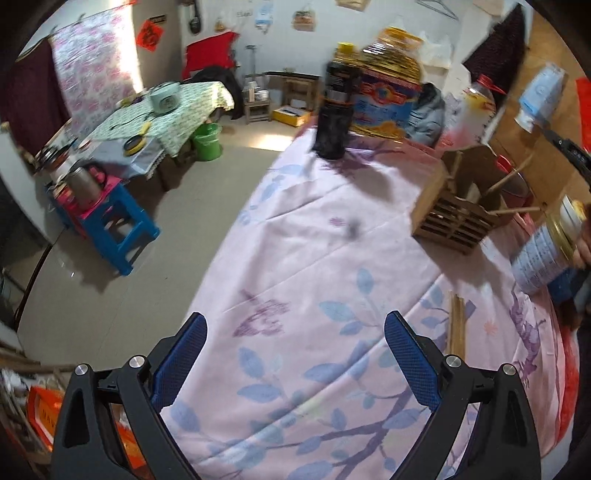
<question>Estimate the real-world distance between point (402, 119) and point (332, 267). Give it in centimeters.</question>
<answer>39.9</answer>
<question>How far does point (328, 273) sit from point (312, 324) in centimeters?</question>
<answer>8.1</answer>
<question>Depth order question: does point (312, 324) come after point (332, 267) going away from the camera?</question>
<answer>No.</answer>
<question>Which of point (360, 275) and point (188, 421) is the camera farther from?</question>
<answer>point (360, 275)</answer>
<question>what depth is point (381, 198) at
Give it in centimeters.</question>
<answer>42.7</answer>
<question>What depth does the camera see point (402, 119) at in centimeters?</question>
<answer>42.7</answer>
